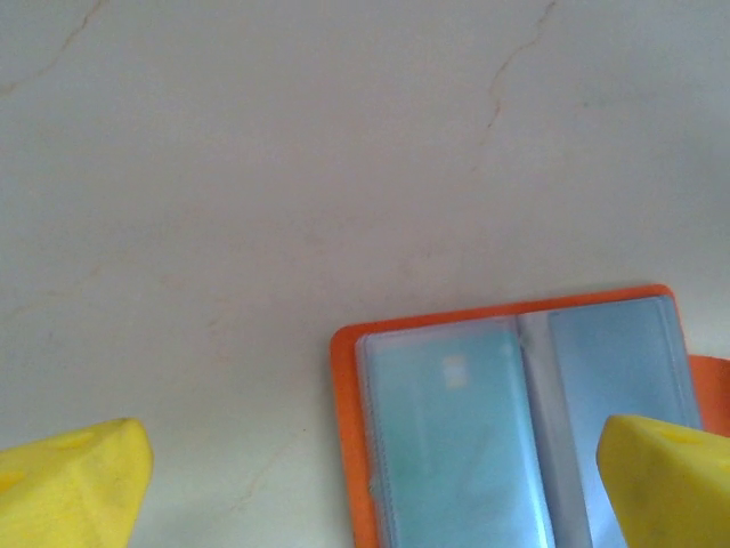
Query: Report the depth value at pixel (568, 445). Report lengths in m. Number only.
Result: 0.160
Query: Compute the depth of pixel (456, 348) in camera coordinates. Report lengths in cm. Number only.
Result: 15.6
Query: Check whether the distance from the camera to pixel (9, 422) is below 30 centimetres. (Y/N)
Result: Y
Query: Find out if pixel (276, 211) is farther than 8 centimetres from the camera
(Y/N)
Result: Y
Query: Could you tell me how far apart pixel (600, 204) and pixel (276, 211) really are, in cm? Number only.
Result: 13.5
